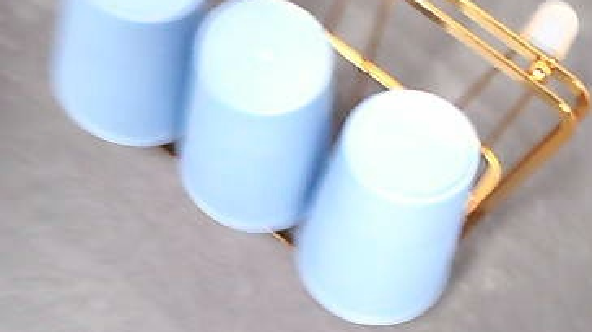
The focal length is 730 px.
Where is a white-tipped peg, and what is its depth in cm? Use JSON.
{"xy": [553, 26], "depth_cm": 32.7}
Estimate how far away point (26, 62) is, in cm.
45.6
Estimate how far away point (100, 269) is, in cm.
42.2
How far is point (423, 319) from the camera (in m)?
0.432
